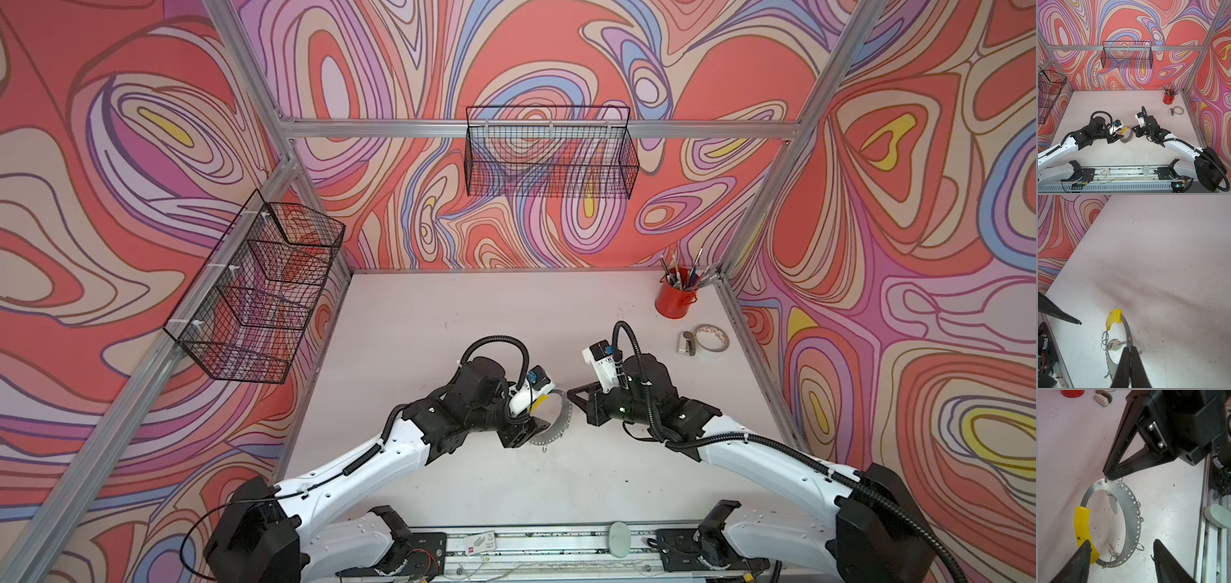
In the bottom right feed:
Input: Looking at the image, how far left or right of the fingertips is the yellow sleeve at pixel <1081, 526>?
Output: left 2.0 inches
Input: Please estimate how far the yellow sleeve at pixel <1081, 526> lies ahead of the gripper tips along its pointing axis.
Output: 1.6 inches
